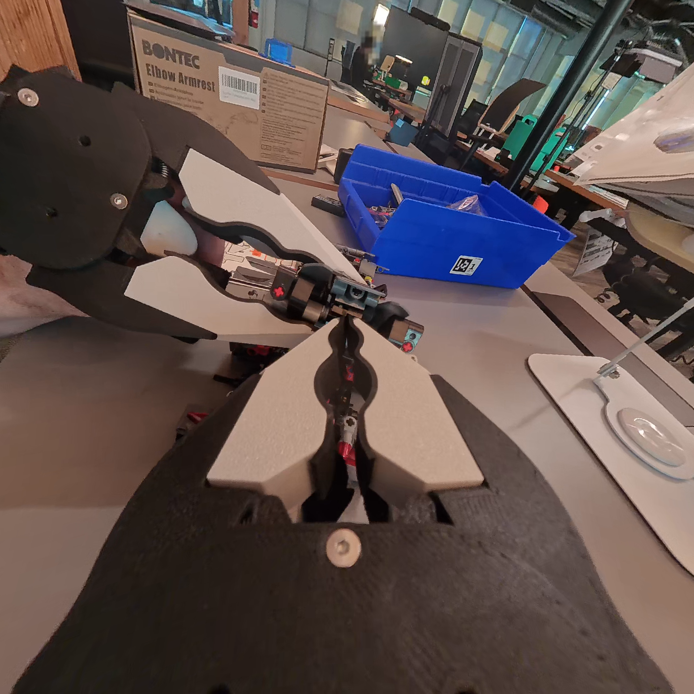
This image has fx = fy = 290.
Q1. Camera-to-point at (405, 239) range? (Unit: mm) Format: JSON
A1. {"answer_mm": 361}

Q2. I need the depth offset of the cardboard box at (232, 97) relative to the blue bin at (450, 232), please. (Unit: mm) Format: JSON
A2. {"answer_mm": 94}

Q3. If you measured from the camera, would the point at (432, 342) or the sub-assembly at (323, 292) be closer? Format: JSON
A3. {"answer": "sub-assembly at (323, 292)"}

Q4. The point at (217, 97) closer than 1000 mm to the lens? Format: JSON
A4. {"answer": true}

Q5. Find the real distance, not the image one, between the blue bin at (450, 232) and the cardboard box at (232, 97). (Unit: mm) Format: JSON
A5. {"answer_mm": 409}

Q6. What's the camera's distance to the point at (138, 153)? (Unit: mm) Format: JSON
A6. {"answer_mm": 117}

